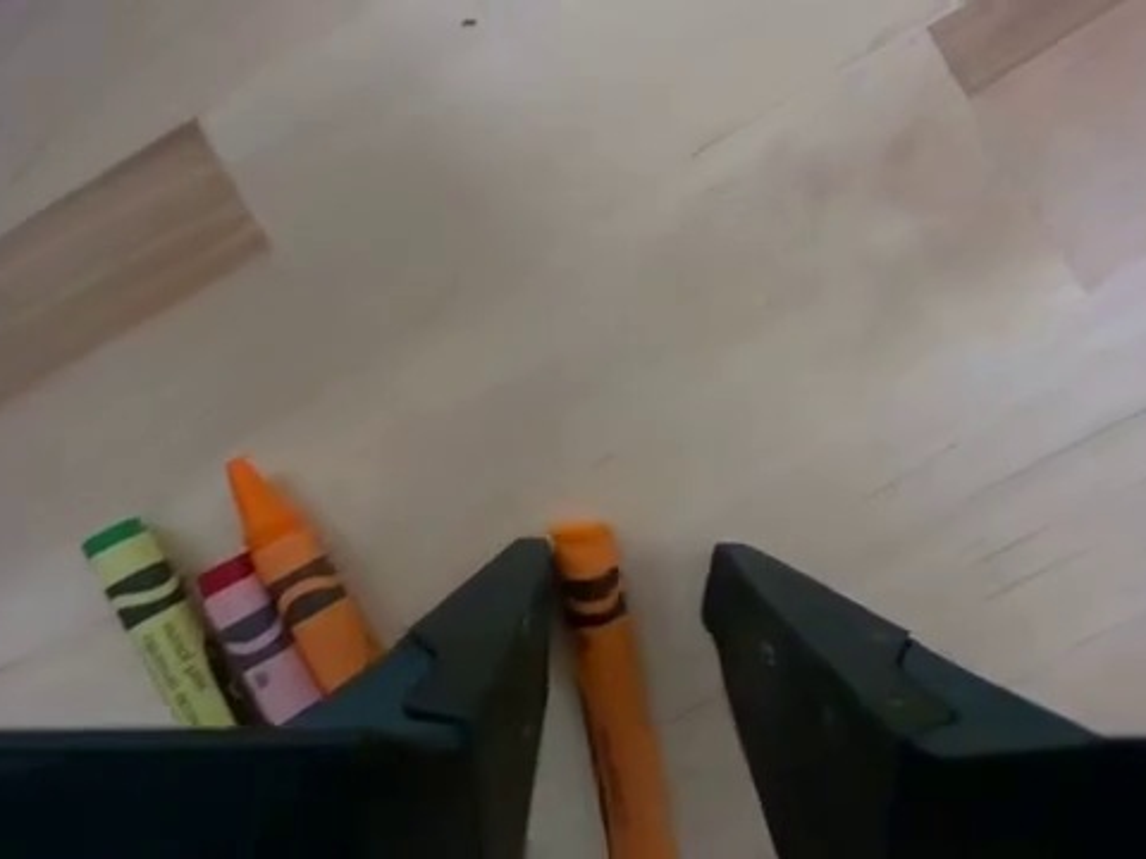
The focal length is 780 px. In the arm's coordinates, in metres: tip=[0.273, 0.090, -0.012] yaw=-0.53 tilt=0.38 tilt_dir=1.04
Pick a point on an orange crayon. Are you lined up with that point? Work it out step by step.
Orange crayon: at (621, 736)
Spot straight below the gripper: (639, 571)
Gap right in the image: about -0.003 m
Gap up in the image: about -0.023 m
Image right, in the arm's axes = (cos(yaw), sin(yaw)) = (cos(-0.53), sin(-0.53)) = (0.863, -0.506)
Image up, in the arm's axes = (-sin(yaw), cos(yaw)) = (0.506, 0.863)
Move = gap right * image right + gap up * image up = -0.003 * (0.863, -0.506) + (-0.023) * (0.506, 0.863) = (-0.014, -0.018) m
Goal = tip + move = (0.273, 0.090) + (-0.014, -0.018) = (0.259, 0.072) m
Length of the move = sqrt((-0.014)^2 + (-0.018)^2) = 0.023 m
Lined up (within 0.02 m)? 0.023 >= 0.02, so no
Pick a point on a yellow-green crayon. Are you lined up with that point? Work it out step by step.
Yellow-green crayon: at (122, 552)
Spot straight below the gripper: (639, 571)
Gap right in the image: about -0.071 m
Gap up in the image: about 0.002 m
Image right, in the arm's axes = (cos(yaw), sin(yaw)) = (cos(-0.53), sin(-0.53)) = (0.863, -0.506)
Image up, in the arm's axes = (-sin(yaw), cos(yaw)) = (0.506, 0.863)
Move = gap right * image right + gap up * image up = -0.071 * (0.863, -0.506) + 0.002 * (0.506, 0.863) = (-0.060, 0.038) m
Goal = tip + move = (0.273, 0.090) + (-0.060, 0.038) = (0.213, 0.128) m
Length of the move = sqrt((-0.060)^2 + 0.038^2) = 0.071 m
Lined up (within 0.02 m)? 0.071 >= 0.02, so no
